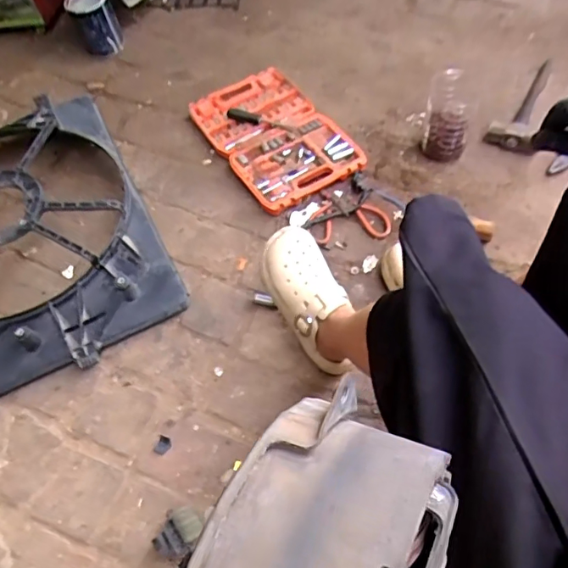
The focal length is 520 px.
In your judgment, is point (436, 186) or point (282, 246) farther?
point (436, 186)

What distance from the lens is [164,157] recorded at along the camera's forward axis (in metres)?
1.152

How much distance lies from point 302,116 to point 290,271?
0.505 meters

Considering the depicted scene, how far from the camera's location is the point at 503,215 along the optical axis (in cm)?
104.9

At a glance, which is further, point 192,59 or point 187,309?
point 192,59

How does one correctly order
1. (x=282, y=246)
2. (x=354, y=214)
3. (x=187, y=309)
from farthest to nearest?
(x=354, y=214) > (x=187, y=309) > (x=282, y=246)

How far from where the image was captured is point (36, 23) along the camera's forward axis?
1409mm

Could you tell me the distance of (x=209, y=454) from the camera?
814 millimetres

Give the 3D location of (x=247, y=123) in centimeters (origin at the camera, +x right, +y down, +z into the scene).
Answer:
(-8.2, -35.8, 117.4)

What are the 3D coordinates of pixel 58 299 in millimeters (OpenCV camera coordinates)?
(-391, 27, 907)

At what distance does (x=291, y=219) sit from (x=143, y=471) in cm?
53.1

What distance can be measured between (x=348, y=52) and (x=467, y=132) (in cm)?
41.6

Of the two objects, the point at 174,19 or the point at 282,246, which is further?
the point at 174,19

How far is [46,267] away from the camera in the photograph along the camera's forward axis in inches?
39.97

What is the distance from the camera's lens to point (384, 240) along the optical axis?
3.352ft

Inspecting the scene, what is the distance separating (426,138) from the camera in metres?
1.093

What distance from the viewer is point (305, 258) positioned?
83.5 cm

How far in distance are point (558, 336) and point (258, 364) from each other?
0.553 metres

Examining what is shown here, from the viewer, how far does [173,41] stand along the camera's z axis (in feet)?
4.602

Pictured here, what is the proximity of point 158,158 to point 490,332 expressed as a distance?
0.916 meters

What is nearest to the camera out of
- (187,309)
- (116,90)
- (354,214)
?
(187,309)

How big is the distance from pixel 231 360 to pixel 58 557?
38.5 centimetres

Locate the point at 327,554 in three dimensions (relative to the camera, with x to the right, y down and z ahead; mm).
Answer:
(10, 63, 119)
